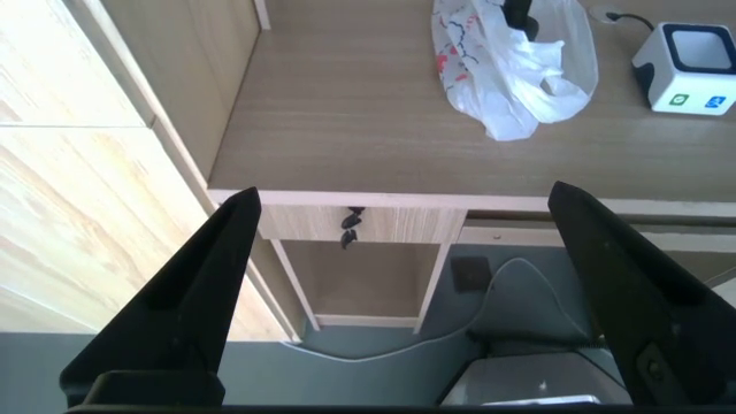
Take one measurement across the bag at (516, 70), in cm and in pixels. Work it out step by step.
True span ≈ 20.4 cm
Edge pixels: (438, 70), (597, 70)
Apparent span = 597 − 438 = 159 px
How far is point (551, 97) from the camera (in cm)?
40.7
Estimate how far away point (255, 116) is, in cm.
50.0
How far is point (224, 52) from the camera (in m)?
0.477
